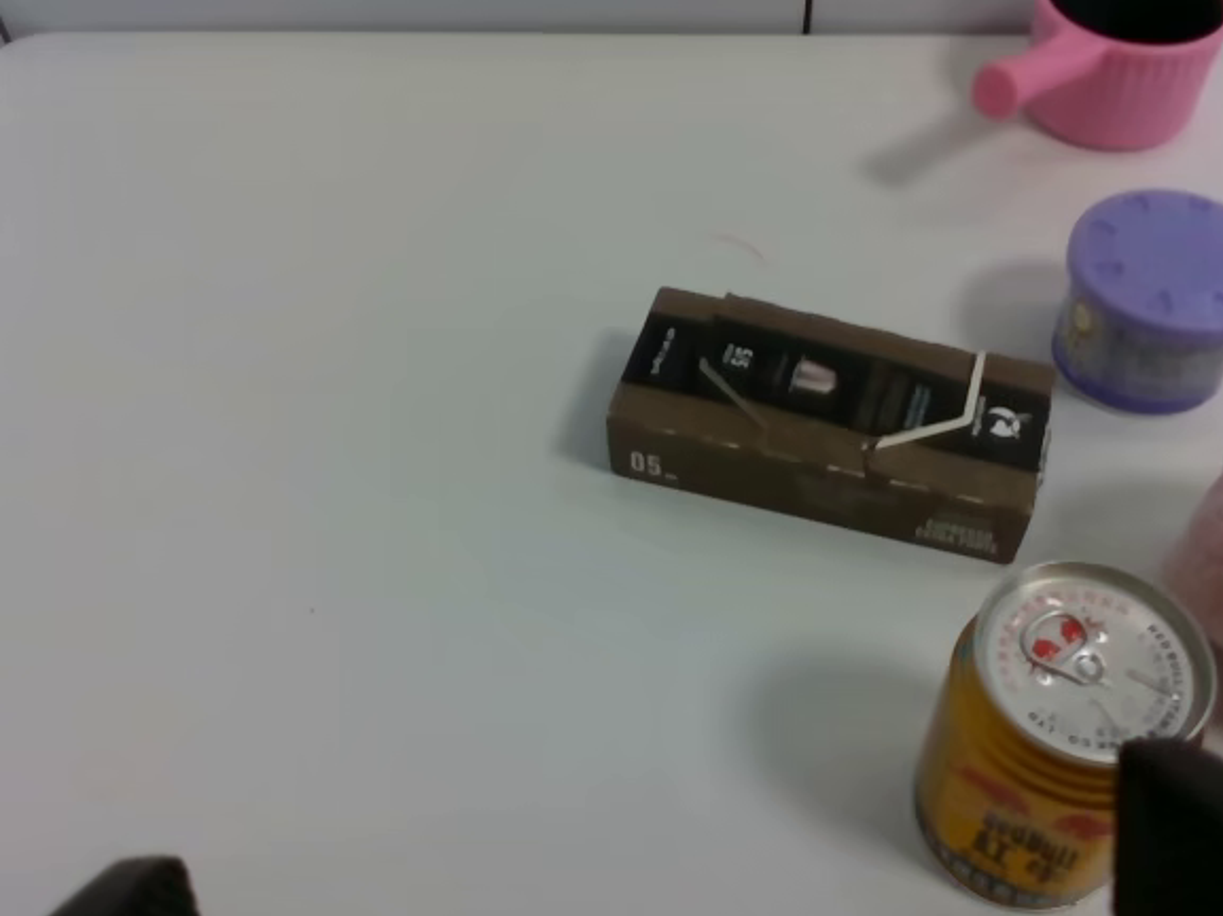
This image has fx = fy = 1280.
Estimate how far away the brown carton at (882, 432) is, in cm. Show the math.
Physical size ≈ 15.5 cm
Edges: (624, 375), (1042, 468)
Size in pixels = √((1042 − 624)² + (468 − 375)²) = 428 px
Distance = focal length × physical size ÷ size in pixels = 1280 × 15.5 ÷ 428 = 46.4 cm
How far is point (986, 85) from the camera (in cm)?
54.7
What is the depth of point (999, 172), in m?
0.62
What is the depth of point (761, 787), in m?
0.41
